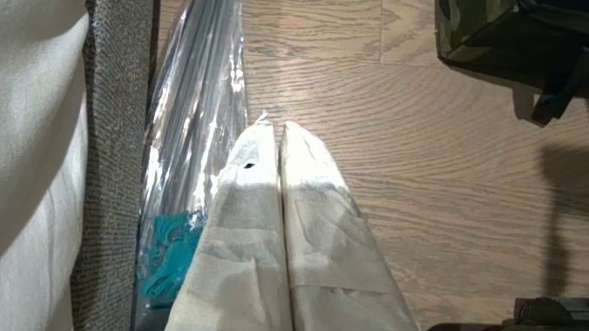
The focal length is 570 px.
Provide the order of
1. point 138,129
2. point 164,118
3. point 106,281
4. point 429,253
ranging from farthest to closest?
point 429,253
point 164,118
point 138,129
point 106,281

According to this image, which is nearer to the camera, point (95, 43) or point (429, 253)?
point (95, 43)

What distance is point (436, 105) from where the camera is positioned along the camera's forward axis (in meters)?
0.693

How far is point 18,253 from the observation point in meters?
0.234

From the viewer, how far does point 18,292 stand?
230 mm

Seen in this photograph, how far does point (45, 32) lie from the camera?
0.261 metres

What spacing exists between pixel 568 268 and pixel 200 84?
47.1cm

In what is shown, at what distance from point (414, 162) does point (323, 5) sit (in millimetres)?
215

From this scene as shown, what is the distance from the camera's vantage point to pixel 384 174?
67.7cm

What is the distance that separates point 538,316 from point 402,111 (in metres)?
0.267

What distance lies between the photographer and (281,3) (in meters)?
0.685

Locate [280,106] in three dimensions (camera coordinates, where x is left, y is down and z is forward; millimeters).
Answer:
(21, -69, 670)

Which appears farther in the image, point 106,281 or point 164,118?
point 164,118

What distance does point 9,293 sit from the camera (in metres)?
0.223

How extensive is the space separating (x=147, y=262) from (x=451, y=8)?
1.447 ft

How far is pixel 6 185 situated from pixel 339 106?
0.499 meters

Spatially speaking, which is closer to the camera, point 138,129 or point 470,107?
point 138,129

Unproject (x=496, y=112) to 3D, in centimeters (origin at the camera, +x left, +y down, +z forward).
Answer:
(-23.2, -6.2, 70.0)

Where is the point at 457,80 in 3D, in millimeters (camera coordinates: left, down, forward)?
(-188, -100, 699)

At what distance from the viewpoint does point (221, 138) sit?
24.49 inches

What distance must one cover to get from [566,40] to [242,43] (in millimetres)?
332

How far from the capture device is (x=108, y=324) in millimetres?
402

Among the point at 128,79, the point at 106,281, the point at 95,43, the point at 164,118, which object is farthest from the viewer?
the point at 164,118
